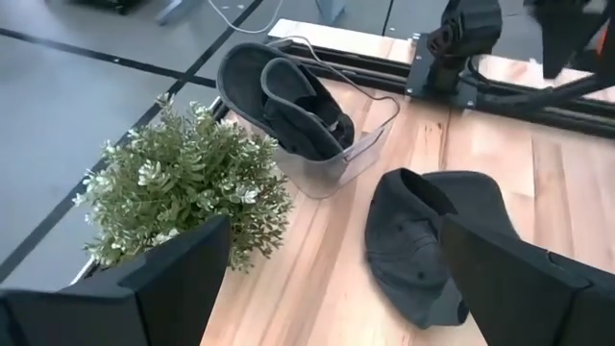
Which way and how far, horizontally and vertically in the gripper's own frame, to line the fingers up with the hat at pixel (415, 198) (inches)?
Right: 5.0 inches, down: 4.4 inches
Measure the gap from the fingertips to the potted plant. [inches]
7.5 inches
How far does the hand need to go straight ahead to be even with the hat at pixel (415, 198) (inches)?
10.9 inches
